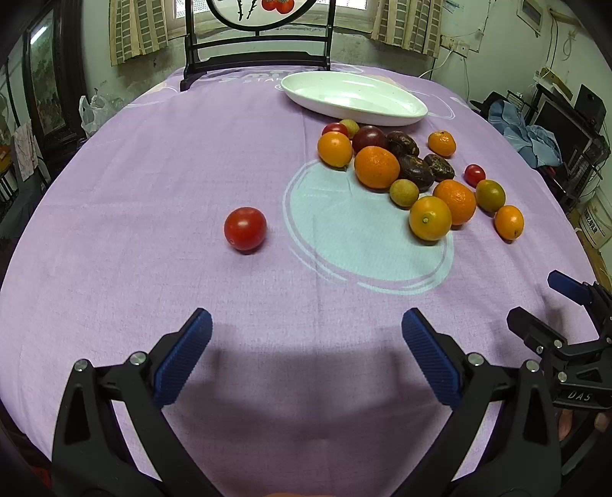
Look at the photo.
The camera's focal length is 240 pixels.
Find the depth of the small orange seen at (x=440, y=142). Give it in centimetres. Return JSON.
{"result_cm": 26.5}

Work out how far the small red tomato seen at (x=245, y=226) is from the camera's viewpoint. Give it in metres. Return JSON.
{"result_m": 0.149}

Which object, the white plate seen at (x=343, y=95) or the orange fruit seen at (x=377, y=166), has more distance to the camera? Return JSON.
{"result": "white plate"}

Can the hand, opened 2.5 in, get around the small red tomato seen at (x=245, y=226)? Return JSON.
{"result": true}

